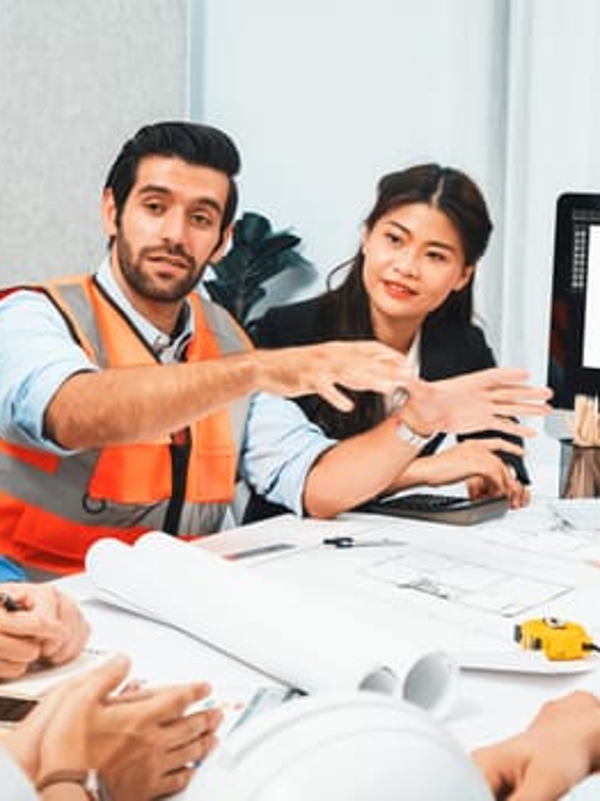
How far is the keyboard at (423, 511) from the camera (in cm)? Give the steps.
Edge pixels: (365, 504), (506, 513)
Physical size parallel to the image plane ≈ 23.5 cm
Apparent size = √((506 - 365)² + (513 - 504)²) = 141 px
Focal length ≈ 1180 px
Distance = focal length × physical size / apparent size = 1180 × 23.5 / 141 = 196.7 cm
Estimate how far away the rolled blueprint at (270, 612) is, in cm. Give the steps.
Edge pixels: (88, 554), (450, 701)
Physical size parallel to the image plane ≈ 41.3 cm
Apparent size = √((450 - 88)² + (701 - 554)²) = 391 px
Distance = focal length × physical size / apparent size = 1180 × 41.3 / 391 = 124.6 cm
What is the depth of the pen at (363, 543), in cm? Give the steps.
Edge pixels: (322, 542), (404, 542)
Physical size parallel to the image plane ≈ 12.1 cm
Apparent size = 404 - 322 = 82 px
Distance = focal length × physical size / apparent size = 1180 × 12.1 / 82 = 174.1 cm
